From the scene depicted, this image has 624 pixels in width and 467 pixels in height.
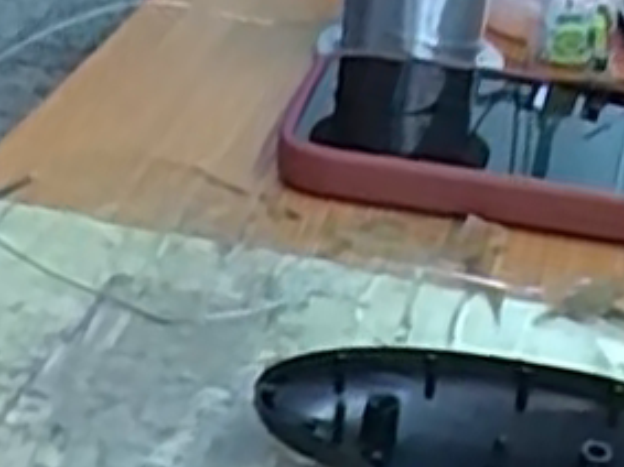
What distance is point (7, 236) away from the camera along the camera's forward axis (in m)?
0.362

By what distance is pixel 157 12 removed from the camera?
493 millimetres

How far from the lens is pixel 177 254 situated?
363 mm

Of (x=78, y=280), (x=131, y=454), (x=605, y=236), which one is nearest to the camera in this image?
(x=131, y=454)

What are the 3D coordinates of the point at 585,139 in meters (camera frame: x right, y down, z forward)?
(0.090, -0.031, 0.480)

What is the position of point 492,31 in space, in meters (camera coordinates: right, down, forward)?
(0.066, -0.074, 0.530)

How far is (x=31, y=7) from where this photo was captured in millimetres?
2538

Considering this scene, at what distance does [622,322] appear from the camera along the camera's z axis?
1.146 ft

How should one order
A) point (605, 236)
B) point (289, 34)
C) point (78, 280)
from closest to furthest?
point (78, 280), point (605, 236), point (289, 34)

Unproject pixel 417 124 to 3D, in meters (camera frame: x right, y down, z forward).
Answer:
(0.036, -0.037, 0.490)

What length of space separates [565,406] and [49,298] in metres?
0.121

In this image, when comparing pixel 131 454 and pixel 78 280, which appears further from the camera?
pixel 78 280

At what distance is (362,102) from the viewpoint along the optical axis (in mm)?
491

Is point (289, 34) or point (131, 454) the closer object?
point (131, 454)

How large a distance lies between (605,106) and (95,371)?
213 mm

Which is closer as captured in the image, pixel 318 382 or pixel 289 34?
pixel 318 382

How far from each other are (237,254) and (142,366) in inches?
2.19

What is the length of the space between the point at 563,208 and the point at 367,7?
0.464ft

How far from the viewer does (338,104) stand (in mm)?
503

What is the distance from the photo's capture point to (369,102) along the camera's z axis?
49.0 centimetres

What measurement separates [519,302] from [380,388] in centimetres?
7.1

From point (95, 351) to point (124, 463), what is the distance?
40mm

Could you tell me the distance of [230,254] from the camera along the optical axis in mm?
366
